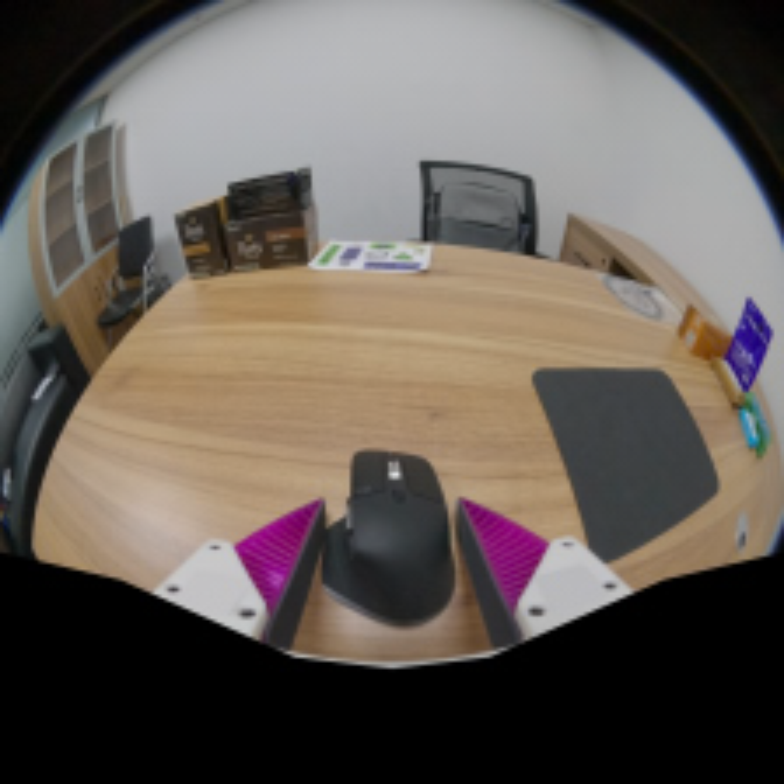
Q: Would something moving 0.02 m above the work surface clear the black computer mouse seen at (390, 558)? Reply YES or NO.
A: NO
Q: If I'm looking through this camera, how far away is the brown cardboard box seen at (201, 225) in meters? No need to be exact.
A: Depth: 0.39 m.
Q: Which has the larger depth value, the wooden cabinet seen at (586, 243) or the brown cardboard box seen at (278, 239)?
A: The more distant is the wooden cabinet.
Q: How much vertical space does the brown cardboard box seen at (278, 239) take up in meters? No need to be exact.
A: It's 0.09 m tall.
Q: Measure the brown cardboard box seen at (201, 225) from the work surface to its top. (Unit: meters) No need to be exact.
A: It's 0.14 m tall.
